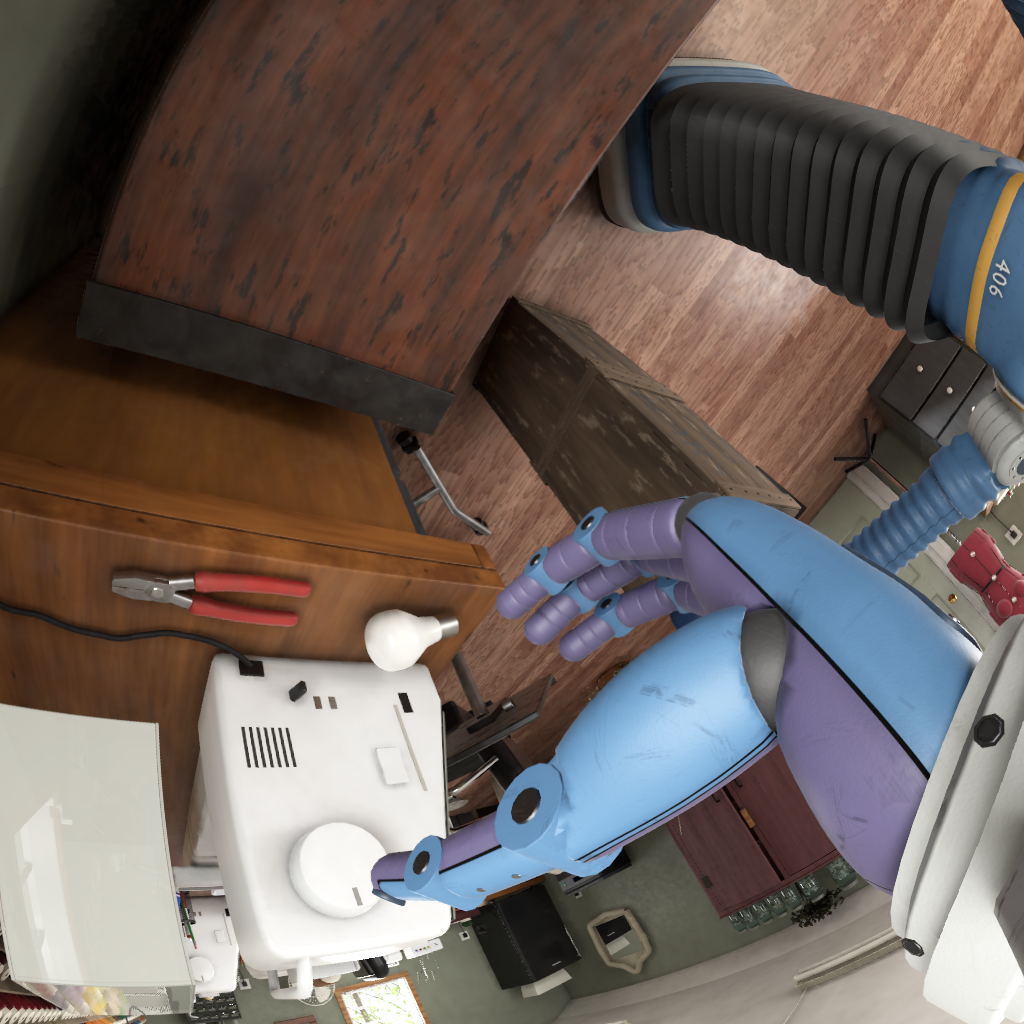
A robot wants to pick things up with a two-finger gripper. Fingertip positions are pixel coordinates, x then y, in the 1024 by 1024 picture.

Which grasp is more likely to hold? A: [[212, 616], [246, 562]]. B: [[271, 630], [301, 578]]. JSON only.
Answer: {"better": "A", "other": "off_balance"}

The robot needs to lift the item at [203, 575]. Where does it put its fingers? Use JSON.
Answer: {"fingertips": [[195, 618], [206, 553]]}

